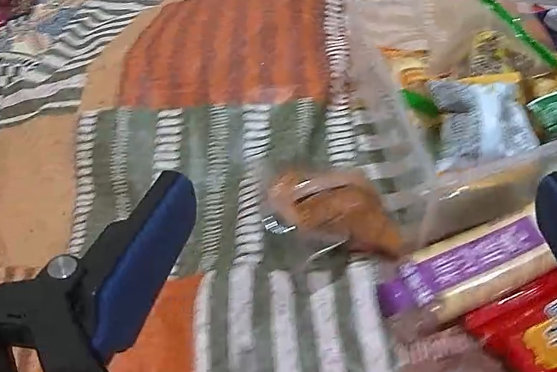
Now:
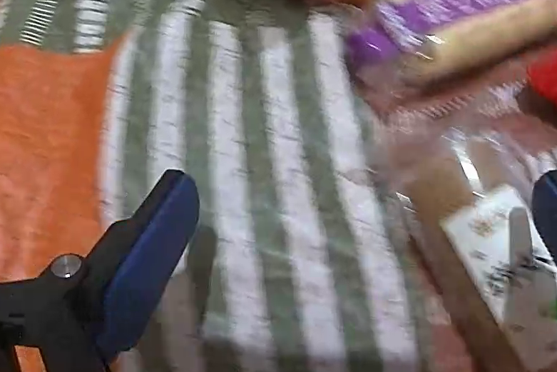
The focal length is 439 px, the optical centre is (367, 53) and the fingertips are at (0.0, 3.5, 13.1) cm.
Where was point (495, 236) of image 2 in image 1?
out of view
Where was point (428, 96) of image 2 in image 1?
[440, 329]
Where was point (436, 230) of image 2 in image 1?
out of view
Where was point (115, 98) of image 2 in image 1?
[199, 333]
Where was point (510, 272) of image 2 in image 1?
out of view
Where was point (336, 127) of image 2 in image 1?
[370, 353]
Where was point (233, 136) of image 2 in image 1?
[293, 362]
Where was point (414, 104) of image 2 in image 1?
[428, 335]
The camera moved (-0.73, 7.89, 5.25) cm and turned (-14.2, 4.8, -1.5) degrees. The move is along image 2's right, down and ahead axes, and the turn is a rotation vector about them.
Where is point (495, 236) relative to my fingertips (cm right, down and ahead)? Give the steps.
Same point in image 1: out of view, so can't triangulate
Depth ≈ 12.2 cm
Right of the camera ≈ 3.9 cm
Down from the camera ≈ 5.6 cm
Offset = (right, down, depth) - fingertips = (3.9, 5.6, 12.2) - (0.0, 3.5, 13.1) = (3.9, 2.1, -0.9) cm
Would closing now pinch that exact spot? maybe
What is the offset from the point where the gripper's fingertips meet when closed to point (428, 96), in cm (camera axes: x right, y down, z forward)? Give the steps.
Same point in image 1: (440, 329)
Lens distortion: too large to triangulate
Depth ≈ 18.4 cm
Right of the camera = (x - centre x) * depth / focal length = (428 - 367) * 18.4 / 439 = 2.6 cm
Down from the camera = (y - centre y) * depth / focal length = (96 - 53) * 18.4 / 439 = 1.8 cm
Offset = (right, down, depth) - fingertips = (2.6, 1.8, 18.4) - (0.0, 3.5, 13.1) = (2.6, -1.7, 5.3) cm
Would closing now pinch that exact spot? no
